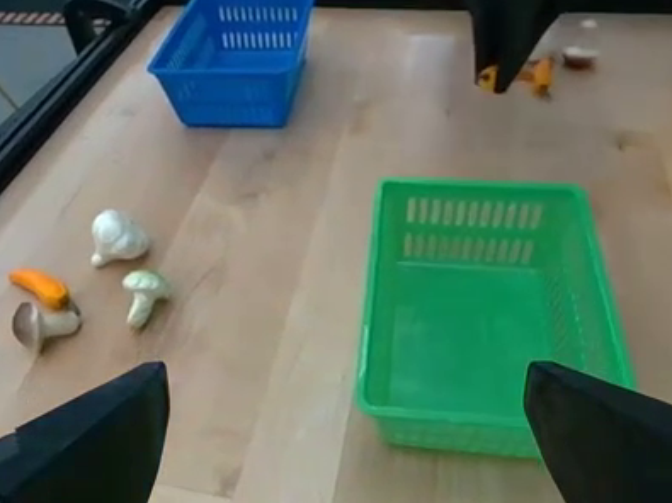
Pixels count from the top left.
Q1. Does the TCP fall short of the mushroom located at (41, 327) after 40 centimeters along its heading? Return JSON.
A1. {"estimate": false}

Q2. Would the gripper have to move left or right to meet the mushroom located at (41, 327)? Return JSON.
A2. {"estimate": "left"}

